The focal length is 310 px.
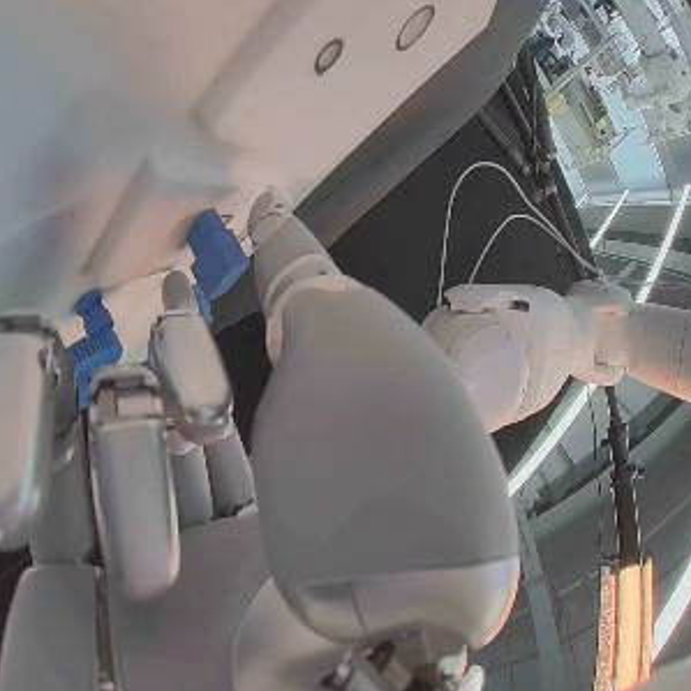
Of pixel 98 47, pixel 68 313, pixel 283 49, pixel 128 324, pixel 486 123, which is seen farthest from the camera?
pixel 486 123

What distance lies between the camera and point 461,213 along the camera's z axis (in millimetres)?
680

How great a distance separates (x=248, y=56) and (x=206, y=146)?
0.109 ft

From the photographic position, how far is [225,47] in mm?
64

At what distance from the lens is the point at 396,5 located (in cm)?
8.8

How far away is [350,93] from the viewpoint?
12.9 cm

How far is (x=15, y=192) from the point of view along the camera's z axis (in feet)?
0.14

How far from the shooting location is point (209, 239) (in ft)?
0.39

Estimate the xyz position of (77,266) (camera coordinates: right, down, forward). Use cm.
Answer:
(-9.8, -2.4, 8.5)

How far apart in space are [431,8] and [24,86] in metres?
0.14

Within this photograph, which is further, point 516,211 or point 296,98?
point 516,211

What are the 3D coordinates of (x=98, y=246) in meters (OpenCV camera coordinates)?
(-0.088, -0.029, 0.086)

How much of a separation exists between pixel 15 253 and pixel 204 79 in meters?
0.07

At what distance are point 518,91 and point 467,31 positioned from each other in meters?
0.61

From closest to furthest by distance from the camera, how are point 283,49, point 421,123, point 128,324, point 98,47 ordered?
point 98,47 < point 283,49 < point 128,324 < point 421,123

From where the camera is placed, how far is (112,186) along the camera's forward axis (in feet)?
0.23

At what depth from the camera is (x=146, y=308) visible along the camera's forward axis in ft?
0.58

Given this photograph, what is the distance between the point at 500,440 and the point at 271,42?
1.33 meters

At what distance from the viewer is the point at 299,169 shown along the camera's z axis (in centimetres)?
16.6

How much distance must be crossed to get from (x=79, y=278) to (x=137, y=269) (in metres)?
0.03

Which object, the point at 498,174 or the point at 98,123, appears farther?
the point at 498,174

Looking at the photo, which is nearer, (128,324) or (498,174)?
(128,324)

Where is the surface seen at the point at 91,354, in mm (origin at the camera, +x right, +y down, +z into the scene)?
(-108, 4, 104)
